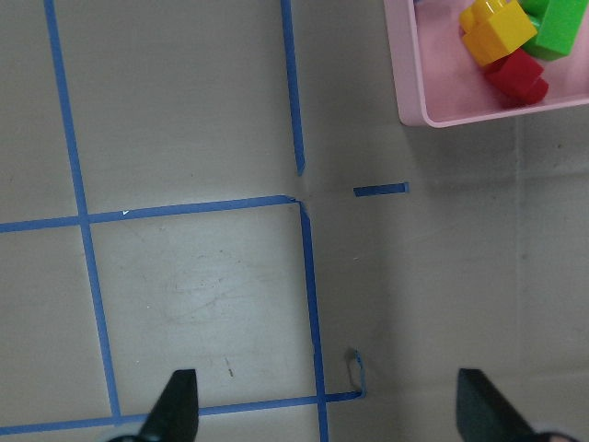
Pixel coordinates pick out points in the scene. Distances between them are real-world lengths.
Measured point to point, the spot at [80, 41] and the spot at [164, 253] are 235 mm apart.
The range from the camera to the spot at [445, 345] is 496 mm.
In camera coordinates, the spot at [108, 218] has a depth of 464 mm.
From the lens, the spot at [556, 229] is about 481 mm away.
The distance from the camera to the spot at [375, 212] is 472 mm.
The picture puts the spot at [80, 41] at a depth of 438 mm.
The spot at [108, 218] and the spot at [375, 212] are 292 mm apart.
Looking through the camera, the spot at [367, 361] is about 496 mm away.
